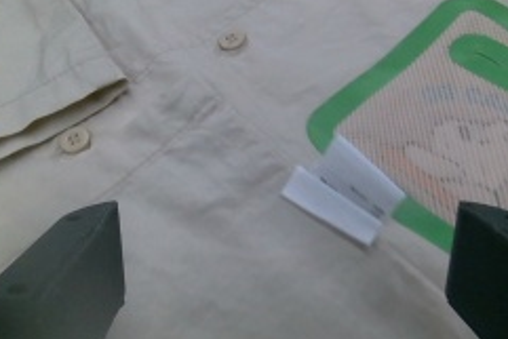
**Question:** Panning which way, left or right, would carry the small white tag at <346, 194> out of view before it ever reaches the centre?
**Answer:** Left.

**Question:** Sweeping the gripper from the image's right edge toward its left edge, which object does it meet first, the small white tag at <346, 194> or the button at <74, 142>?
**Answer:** The small white tag.

